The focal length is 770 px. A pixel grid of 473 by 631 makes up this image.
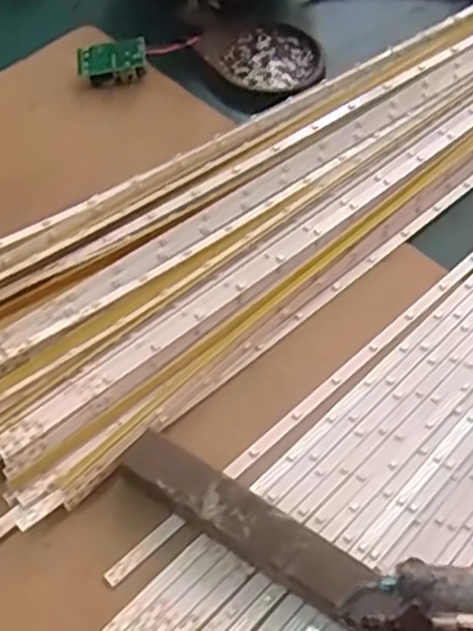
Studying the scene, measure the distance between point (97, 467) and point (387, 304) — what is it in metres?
0.155

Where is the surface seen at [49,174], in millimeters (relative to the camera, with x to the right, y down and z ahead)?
(-98, -74, 400)

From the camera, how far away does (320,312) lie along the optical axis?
362 millimetres

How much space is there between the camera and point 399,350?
1.156 ft

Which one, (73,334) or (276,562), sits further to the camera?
(73,334)

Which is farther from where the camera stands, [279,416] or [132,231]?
[132,231]

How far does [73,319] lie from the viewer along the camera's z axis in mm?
333

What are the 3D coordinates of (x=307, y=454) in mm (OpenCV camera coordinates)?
(29, 57, 321)

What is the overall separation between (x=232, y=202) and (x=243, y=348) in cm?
8.0

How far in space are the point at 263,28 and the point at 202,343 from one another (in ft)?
0.727

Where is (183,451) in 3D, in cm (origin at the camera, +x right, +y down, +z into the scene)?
(-2.1, 5.3, 30.3)

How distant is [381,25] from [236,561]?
352mm

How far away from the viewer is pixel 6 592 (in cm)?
28.3

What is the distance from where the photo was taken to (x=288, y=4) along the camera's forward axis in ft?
1.603

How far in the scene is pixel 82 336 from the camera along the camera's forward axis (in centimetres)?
32.9

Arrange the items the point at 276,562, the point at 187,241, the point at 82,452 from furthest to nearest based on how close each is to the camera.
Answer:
the point at 187,241 > the point at 82,452 > the point at 276,562

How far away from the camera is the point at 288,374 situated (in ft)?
1.130

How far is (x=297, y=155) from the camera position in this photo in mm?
393

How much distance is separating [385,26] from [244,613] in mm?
370

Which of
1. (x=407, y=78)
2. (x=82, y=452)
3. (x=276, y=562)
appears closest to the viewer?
(x=276, y=562)

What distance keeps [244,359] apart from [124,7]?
254 mm

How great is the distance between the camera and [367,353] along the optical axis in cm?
35.1

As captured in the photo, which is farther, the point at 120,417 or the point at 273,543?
the point at 120,417
